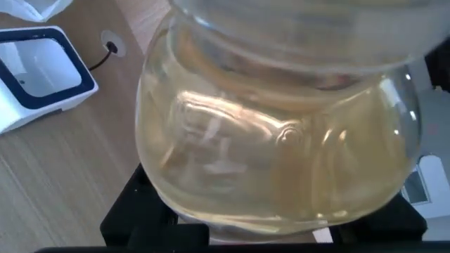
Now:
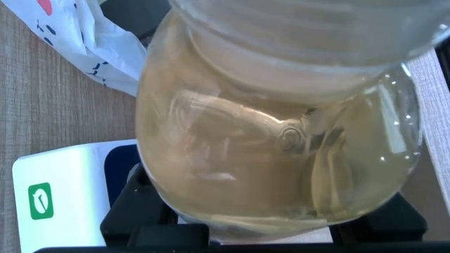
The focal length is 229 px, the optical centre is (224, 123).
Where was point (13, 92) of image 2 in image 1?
out of view
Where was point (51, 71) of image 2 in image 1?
out of view
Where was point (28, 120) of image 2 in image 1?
out of view
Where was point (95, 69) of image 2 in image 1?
out of view
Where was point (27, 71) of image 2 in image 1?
out of view
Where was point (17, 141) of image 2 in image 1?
out of view
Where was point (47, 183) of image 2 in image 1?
out of view
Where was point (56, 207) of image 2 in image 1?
out of view
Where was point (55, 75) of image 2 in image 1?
out of view
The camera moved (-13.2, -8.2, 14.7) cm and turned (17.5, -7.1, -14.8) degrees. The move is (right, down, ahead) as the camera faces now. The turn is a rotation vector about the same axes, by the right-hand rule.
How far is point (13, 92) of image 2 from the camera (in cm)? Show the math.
Same point in image 1: out of view, so can't triangulate
Depth by eye ≈ 12.8 cm
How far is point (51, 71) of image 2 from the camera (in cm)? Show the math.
Same point in image 1: out of view, so can't triangulate
Depth by eye ≈ 15.0 cm
